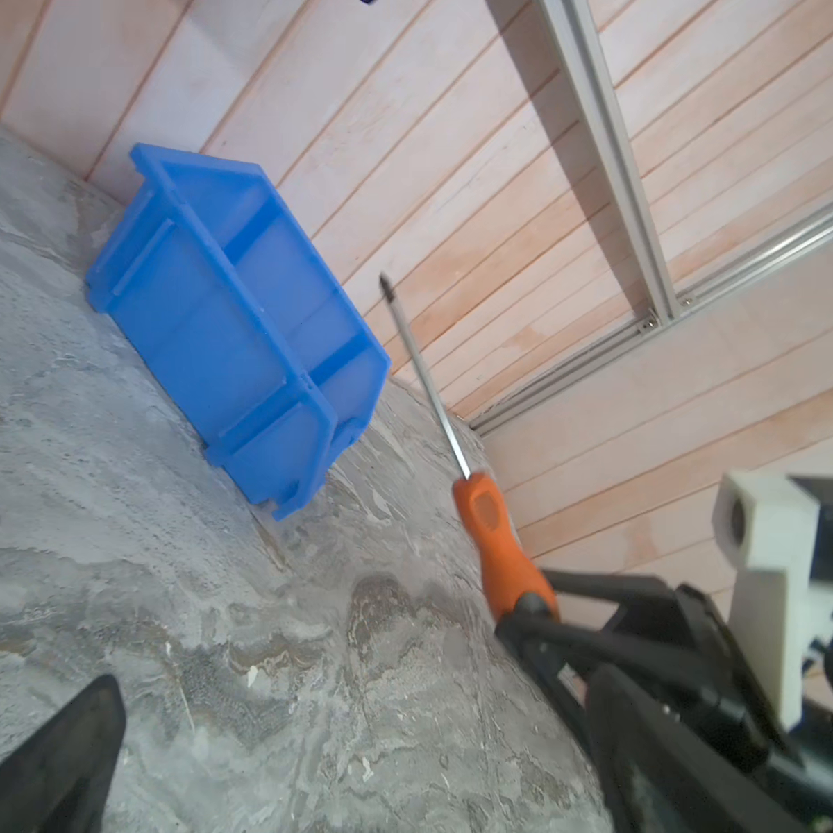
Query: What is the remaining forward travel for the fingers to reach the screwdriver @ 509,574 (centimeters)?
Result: Roughly 9.7 centimeters
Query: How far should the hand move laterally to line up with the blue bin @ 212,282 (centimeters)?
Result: 8.9 centimeters to the left
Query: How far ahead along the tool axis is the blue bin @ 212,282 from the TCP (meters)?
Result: Roughly 0.251 meters
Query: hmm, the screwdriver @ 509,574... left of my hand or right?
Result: Right
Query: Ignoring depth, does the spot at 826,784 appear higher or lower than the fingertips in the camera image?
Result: Lower
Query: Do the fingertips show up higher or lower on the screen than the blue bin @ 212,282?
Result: Lower
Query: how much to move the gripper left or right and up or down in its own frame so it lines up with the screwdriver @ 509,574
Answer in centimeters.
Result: 7.0 centimeters to the right, 6.0 centimeters down
